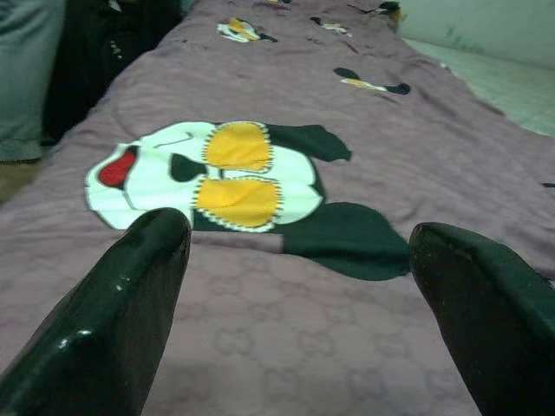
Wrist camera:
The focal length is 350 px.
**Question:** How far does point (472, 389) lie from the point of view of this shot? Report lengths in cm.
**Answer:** Roughly 7.4 cm.

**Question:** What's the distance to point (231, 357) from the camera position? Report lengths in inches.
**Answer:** Point (231, 357) sits about 5.7 in away.

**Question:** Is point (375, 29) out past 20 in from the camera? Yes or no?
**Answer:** yes

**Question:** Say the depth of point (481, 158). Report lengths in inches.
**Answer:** 16.6 in, roughly.

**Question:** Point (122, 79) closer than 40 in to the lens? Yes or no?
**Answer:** yes

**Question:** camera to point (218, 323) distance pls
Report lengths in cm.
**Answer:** About 15.5 cm from the camera.

